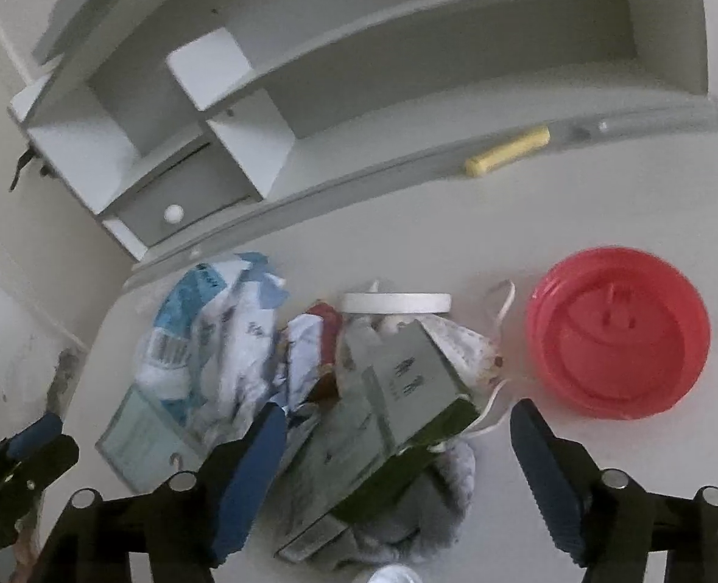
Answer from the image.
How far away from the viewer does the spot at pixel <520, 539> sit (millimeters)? Depth: 110 mm.
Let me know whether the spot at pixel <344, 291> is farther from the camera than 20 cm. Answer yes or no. yes
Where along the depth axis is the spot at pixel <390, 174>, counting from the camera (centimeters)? Estimated at 31 cm.
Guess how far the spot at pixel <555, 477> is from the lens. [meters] 0.07 m or so.
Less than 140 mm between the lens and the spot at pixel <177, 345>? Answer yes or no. no
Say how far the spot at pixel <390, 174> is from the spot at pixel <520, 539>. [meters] Estimated: 0.28 m.
